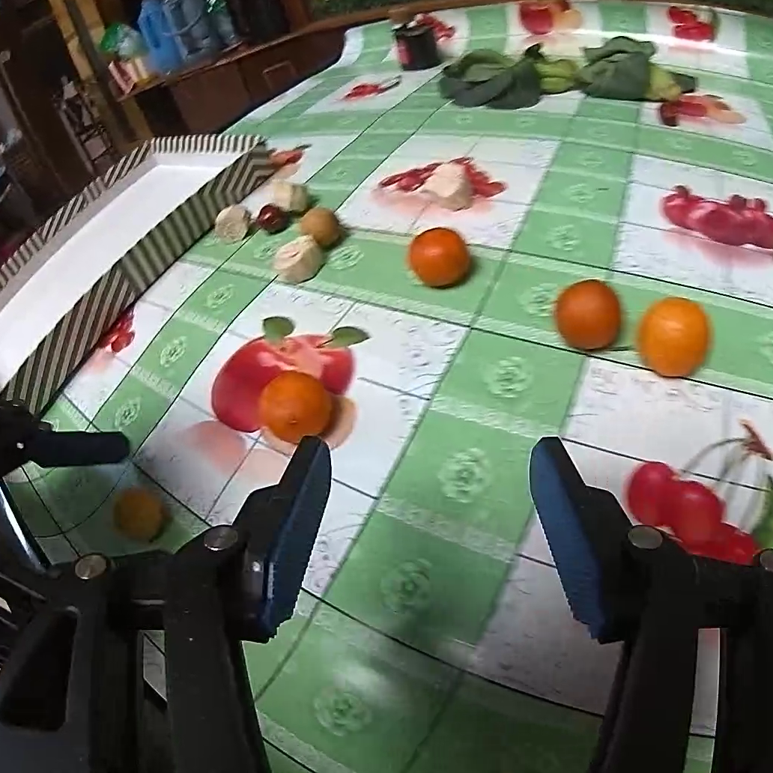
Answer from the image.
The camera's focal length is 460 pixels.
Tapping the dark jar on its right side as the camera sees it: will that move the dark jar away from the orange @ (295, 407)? No.
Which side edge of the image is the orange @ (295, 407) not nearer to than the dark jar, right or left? Right.
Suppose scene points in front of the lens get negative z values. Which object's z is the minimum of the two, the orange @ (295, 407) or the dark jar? The dark jar.
